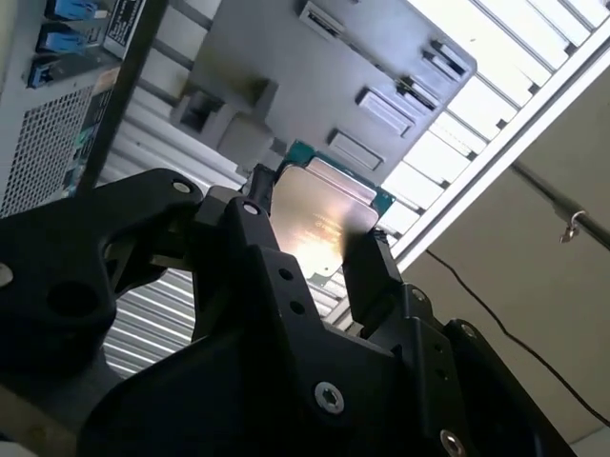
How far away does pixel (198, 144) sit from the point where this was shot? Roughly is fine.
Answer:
around 38 cm
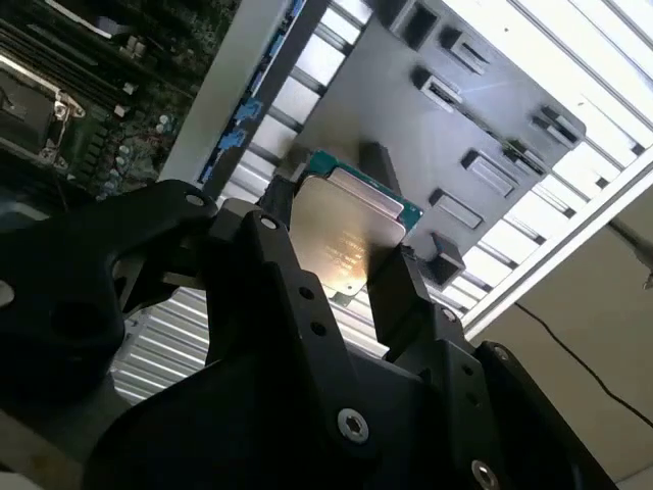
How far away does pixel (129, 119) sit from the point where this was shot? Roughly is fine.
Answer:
around 34 cm
